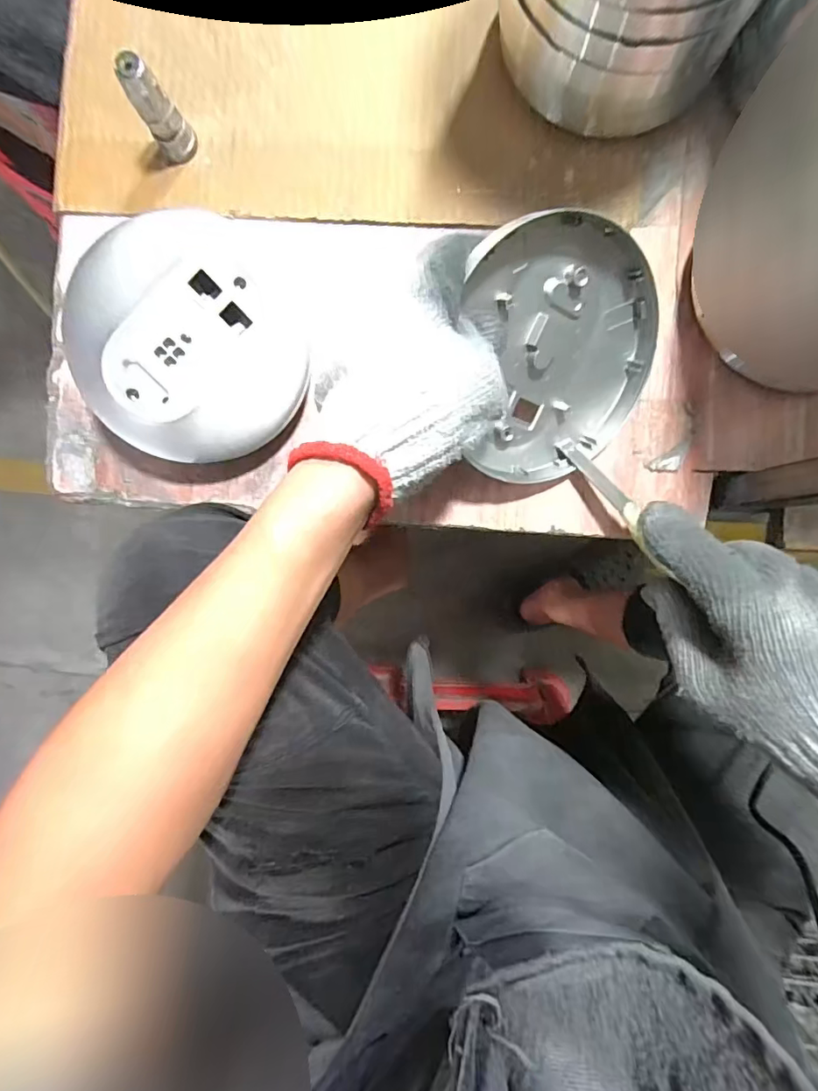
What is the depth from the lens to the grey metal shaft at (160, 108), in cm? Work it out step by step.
Edge pixels: (123, 50), (189, 162)
Real span across the view ≈ 7.8 cm
Span in pixels = √((189 − 123)² + (162 − 50)²) = 130 px
Focal length ≈ 510 px
Depth = focal length × real span / span in pixels = 510 × 7.8 / 130 = 30.6 cm
